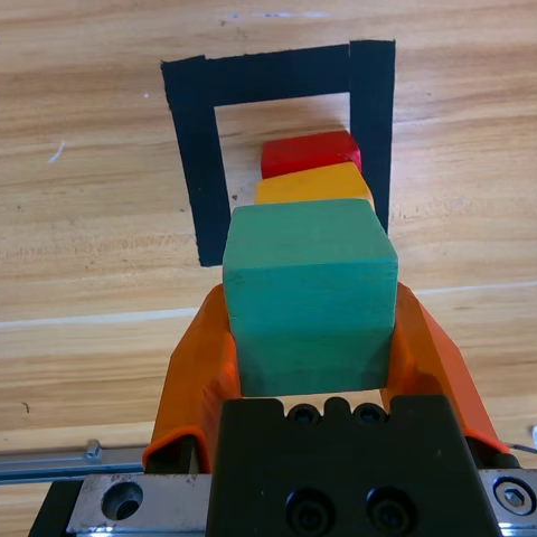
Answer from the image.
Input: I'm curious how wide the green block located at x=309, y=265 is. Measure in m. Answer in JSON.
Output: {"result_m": 0.039}
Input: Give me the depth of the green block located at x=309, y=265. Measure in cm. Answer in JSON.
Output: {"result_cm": 9.8}
